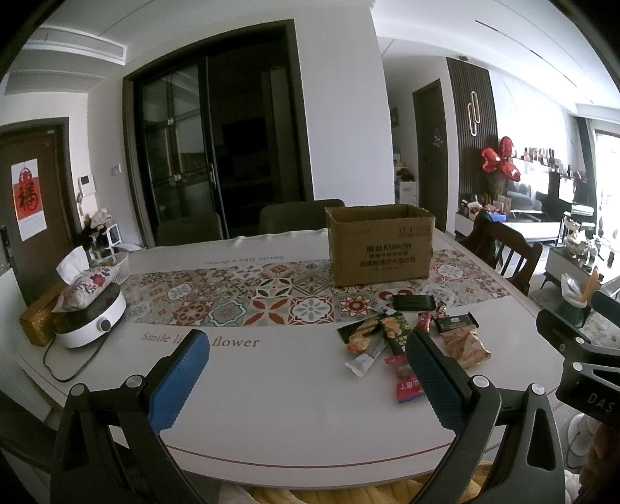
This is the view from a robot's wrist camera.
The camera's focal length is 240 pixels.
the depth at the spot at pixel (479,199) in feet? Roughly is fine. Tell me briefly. In camera coordinates, the spot at pixel (479,199) has a depth of 7 ft.
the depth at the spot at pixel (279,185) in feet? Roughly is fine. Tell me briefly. In camera coordinates, the spot at pixel (279,185) has a depth of 6 ft.
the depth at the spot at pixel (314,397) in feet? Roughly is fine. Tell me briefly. In camera coordinates, the spot at pixel (314,397) has a depth of 1 ft.
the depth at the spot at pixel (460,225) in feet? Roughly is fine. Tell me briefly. In camera coordinates, the spot at pixel (460,225) has a depth of 8 ft.
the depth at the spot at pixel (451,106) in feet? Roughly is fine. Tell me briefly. In camera coordinates, the spot at pixel (451,106) has a depth of 6 ft.
